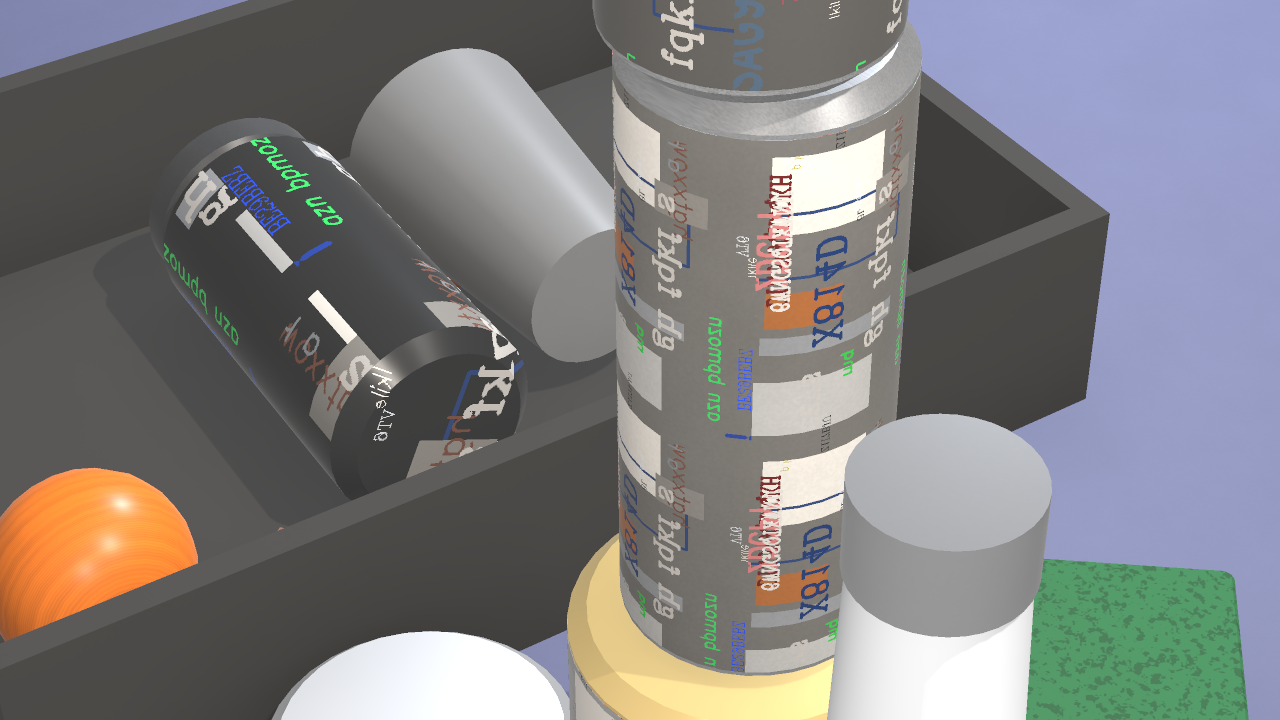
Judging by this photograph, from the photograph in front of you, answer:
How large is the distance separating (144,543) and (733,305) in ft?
1.069

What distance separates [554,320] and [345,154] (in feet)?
0.548

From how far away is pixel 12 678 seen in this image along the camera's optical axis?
671mm

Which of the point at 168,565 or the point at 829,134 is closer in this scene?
the point at 829,134

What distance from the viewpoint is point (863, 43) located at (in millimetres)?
426

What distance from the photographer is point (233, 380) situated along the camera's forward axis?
86.9 centimetres

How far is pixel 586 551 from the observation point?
76.7 centimetres

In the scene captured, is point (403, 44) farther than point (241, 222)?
Yes

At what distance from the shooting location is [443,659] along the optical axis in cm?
72.4

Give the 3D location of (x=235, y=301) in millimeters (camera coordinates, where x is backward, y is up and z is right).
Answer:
(-823, 18, -127)

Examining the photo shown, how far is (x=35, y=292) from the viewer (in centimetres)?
90.7

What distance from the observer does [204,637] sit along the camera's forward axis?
2.299 ft

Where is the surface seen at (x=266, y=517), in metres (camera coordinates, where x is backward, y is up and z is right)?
(-0.817, -0.049, -0.116)

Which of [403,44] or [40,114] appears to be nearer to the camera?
[40,114]

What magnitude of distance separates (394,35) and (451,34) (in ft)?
0.080

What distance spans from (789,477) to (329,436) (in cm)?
32.7

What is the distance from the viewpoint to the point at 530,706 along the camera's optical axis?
0.710 meters
